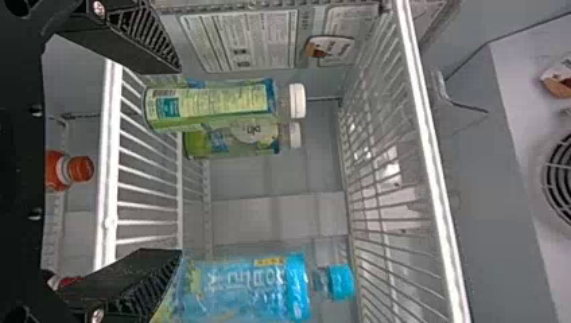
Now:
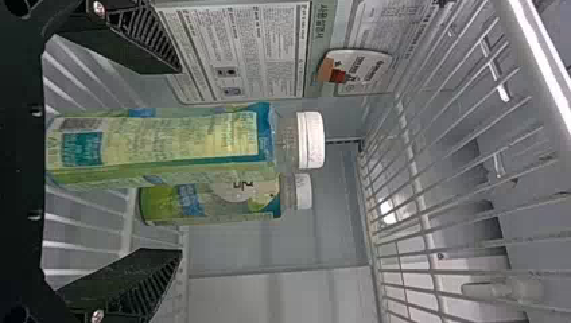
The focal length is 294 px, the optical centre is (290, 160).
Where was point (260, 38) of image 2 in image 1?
[264, 30]
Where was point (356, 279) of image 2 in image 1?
[334, 200]
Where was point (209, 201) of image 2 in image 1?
[231, 142]
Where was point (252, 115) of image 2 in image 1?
[263, 86]
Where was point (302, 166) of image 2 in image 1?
[292, 116]
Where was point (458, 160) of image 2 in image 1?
hidden
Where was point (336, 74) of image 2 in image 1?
[317, 52]
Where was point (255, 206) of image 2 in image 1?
[262, 145]
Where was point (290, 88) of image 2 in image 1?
[284, 61]
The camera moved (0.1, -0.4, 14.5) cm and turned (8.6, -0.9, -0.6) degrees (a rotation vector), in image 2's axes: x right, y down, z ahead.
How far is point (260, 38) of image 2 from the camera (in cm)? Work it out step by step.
Same point in image 1: (264, 30)
Lens distortion: small
With the camera's turn undone = (264, 30) rotated by (-8.6, 0.9, 0.6) degrees = (271, 80)
Shift in y = 80 - 38 = 42 px
Pixels from centre = 80 - 160 = -80 px
Depth = (focal length * move down - pixels from centre * move ahead) / shift = (294 * (-0.4) - (-80) * 14.5) / 42 = (-117.6 - (-1160)) / 42 = 1042.4 / 42 = 24.8 cm
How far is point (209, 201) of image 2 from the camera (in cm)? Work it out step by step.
Same point in image 1: (231, 142)
Lens distortion: small
With the camera's turn undone = (231, 142) rotated by (-8.6, 0.9, 0.6) degrees = (236, 186)
Shift in x = 236 - 209 = 27 px
Pixels from centre = 236 - 290 = -54 px
Depth = (focal length * move right - pixels from centre * move ahead) / shift = (294 * 0.1 - (-54) * 14.5) / 27 = (29.4 - (-783)) / 27 = 812.4 / 27 = 30.1 cm
